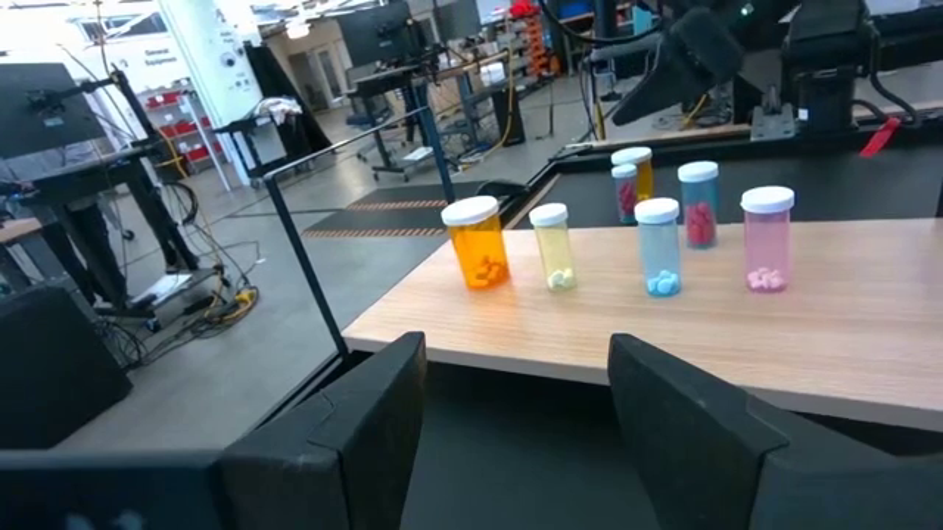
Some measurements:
depth to the slim pink medicine bottle located at (768, 200): 270mm.
pre-approach TCP alignment for the slim pink medicine bottle located at (768, 200): Right by 156mm and up by 0mm.
